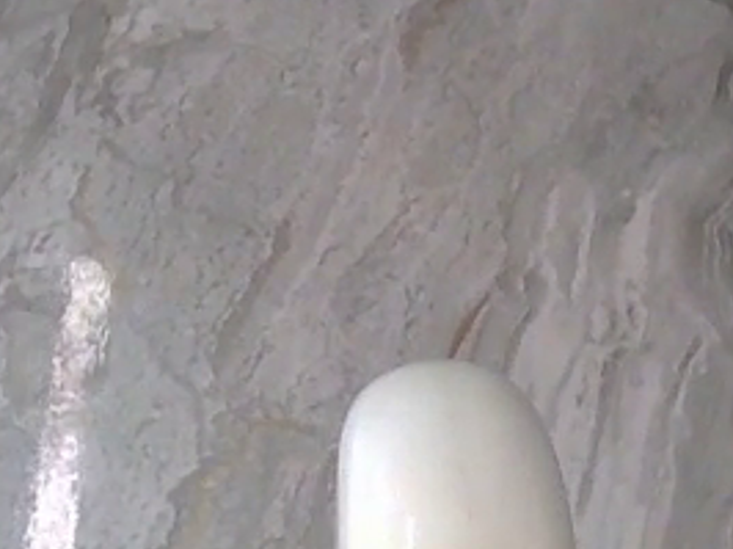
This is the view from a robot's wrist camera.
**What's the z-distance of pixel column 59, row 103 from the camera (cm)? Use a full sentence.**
Pixel column 59, row 103 sits 32.1 cm from the camera.

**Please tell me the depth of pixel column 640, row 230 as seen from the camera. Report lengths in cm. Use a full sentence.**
The depth of pixel column 640, row 230 is 28.3 cm.

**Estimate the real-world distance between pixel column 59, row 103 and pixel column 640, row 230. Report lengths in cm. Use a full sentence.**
The vector from pixel column 59, row 103 to pixel column 640, row 230 has a length of 17.1 cm.

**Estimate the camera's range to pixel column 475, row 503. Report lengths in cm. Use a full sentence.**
Looking through the camera, pixel column 475, row 503 is about 8.6 cm away.

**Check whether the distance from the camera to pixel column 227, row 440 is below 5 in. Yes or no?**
no

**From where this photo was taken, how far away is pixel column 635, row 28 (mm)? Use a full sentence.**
In this image, the depth of pixel column 635, row 28 is roughly 309 mm.

